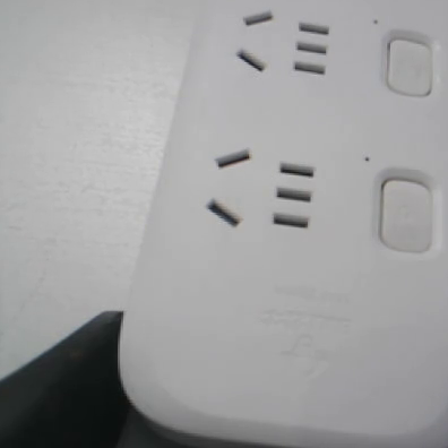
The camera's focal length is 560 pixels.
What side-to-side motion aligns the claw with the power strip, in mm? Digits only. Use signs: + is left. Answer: 1
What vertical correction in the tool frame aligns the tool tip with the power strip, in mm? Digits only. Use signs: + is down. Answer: -26
